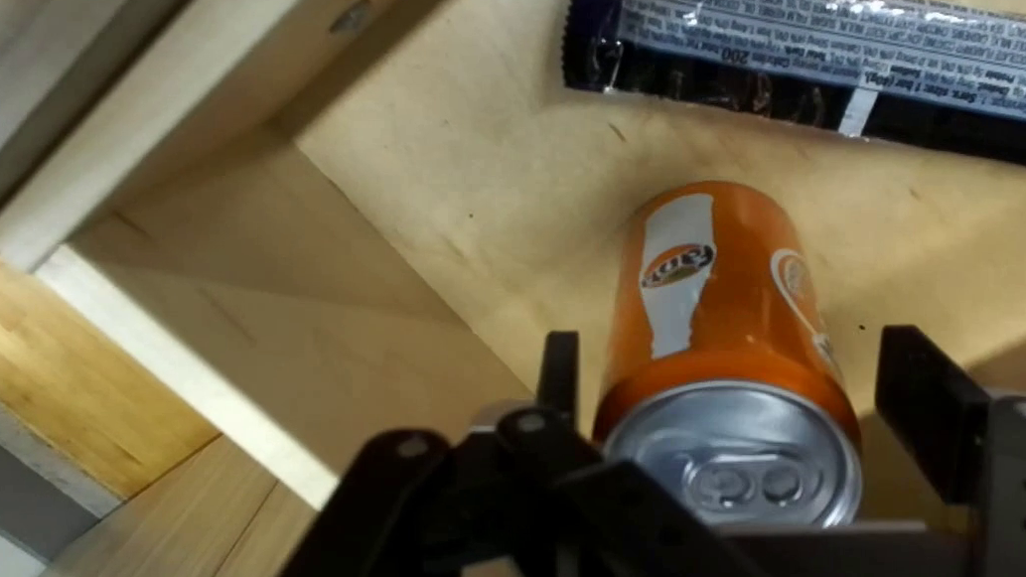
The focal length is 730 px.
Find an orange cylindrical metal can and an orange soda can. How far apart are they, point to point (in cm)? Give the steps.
Orange cylindrical metal can: pixel (716, 316), depth: about 14.8 cm
Orange soda can: pixel (725, 412), depth: about 13.6 cm
Gap in the image plane: about 1.8 cm
Depth gap = 14.8 - 13.6 = 1.2 cm
Distance = sqrt(gap in the image plane^2 + depth gap^2) = sqrt(1.8^2 + 1.2^2) = 2.2 cm
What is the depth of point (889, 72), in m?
0.184
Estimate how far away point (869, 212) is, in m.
0.221
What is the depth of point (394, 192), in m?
0.234
